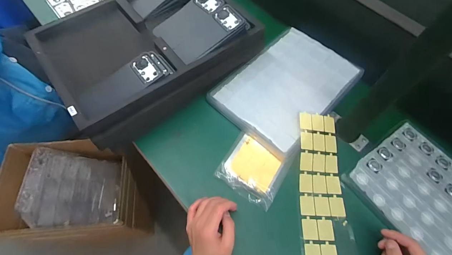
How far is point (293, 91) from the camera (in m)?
0.566
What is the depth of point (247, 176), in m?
0.485
